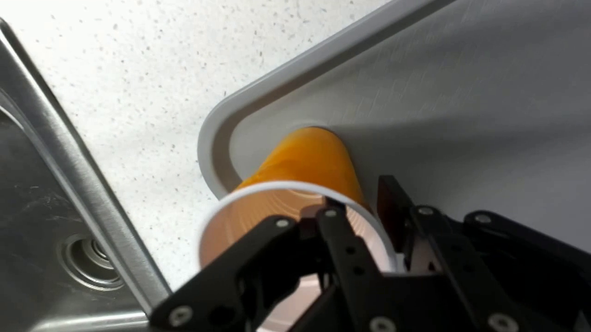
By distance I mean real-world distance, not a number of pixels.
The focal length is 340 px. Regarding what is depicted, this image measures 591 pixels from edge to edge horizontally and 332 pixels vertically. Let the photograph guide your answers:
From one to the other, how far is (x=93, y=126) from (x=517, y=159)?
0.33m

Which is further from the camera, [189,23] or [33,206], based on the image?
[33,206]

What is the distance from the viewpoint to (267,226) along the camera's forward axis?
4.62 inches

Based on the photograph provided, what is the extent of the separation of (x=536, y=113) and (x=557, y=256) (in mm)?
165

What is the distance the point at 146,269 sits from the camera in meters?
0.34

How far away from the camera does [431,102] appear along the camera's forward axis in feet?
0.76

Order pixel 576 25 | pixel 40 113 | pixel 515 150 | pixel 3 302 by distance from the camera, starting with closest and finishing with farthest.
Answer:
pixel 576 25
pixel 515 150
pixel 40 113
pixel 3 302

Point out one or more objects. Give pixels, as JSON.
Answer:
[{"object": "orange cup", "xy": [311, 157]}]

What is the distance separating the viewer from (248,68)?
0.775ft

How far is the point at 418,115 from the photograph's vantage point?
0.24 m

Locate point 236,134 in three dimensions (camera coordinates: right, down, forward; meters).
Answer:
(-0.047, -0.021, 0.255)

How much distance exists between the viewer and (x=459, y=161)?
250mm

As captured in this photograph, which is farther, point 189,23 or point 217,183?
point 217,183

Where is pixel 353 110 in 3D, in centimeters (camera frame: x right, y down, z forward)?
(3.9, -3.7, 24.0)

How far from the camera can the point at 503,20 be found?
0.673ft

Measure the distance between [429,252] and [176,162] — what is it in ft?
0.74

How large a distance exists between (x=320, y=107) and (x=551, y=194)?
187 millimetres

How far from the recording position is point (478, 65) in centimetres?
21.8
